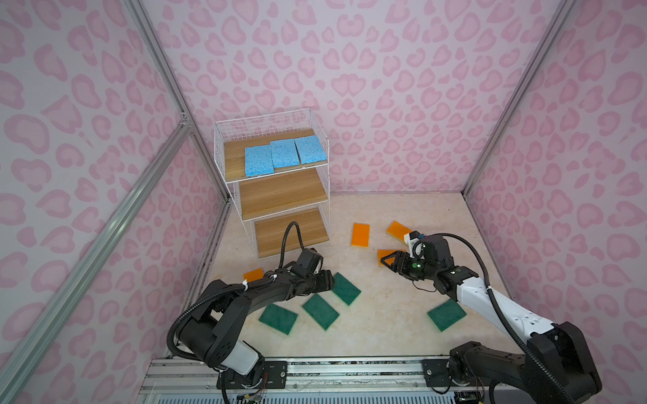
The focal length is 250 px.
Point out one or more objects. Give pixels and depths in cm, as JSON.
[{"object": "orange sponge", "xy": [396, 229], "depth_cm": 108.6}, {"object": "orange sponge near shelf", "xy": [360, 232], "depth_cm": 107.3}, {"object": "white wire three-tier shelf", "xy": [276, 165], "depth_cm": 71.8}, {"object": "aluminium base rail", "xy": [390, 380], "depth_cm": 74.1}, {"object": "orange sponge", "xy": [389, 261], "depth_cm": 81.5}]
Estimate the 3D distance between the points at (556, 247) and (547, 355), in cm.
53.7
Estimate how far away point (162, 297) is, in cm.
83.3
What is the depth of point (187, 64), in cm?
82.7
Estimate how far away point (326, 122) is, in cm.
99.5
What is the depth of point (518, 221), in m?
0.94
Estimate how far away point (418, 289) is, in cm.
73.3
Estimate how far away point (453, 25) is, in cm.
76.2
